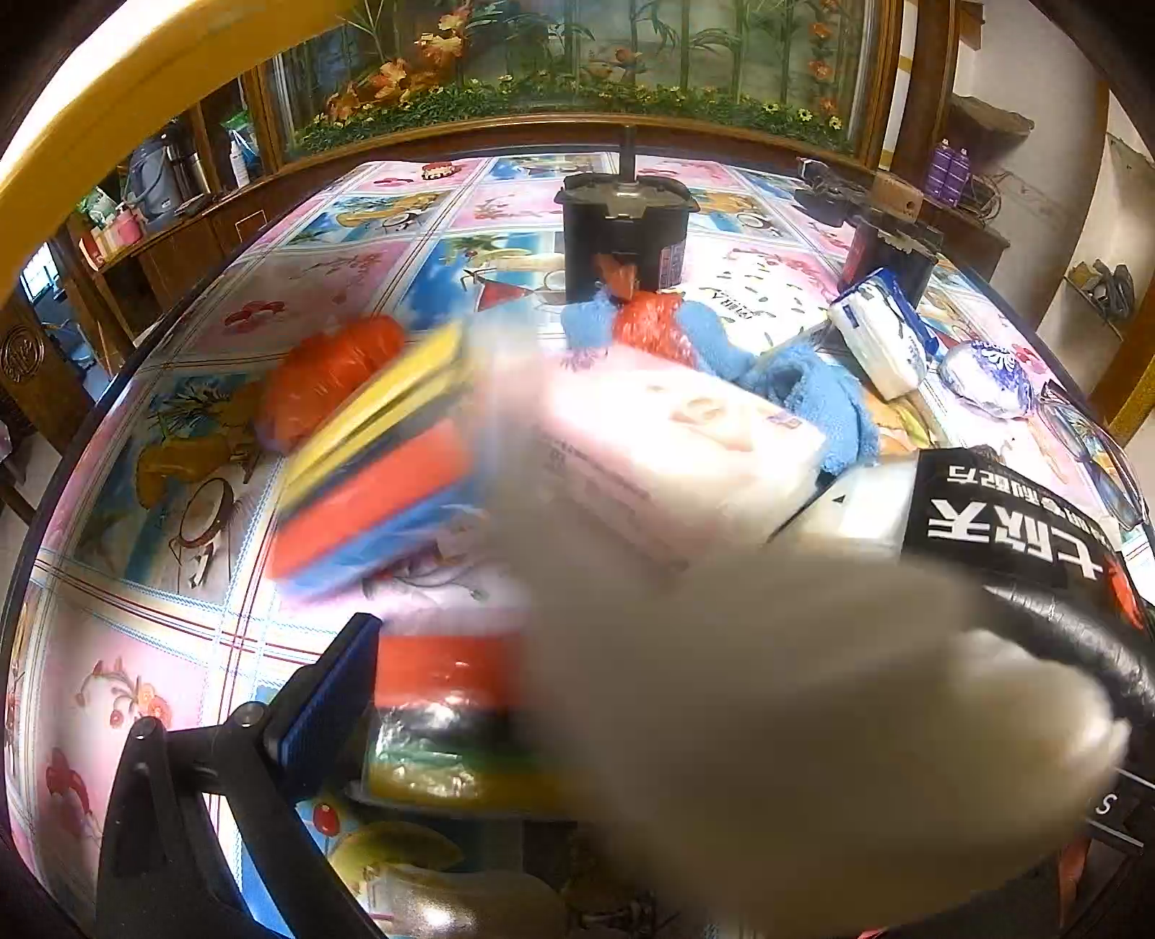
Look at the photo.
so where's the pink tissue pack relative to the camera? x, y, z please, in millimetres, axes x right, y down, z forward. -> 23, -6, 94
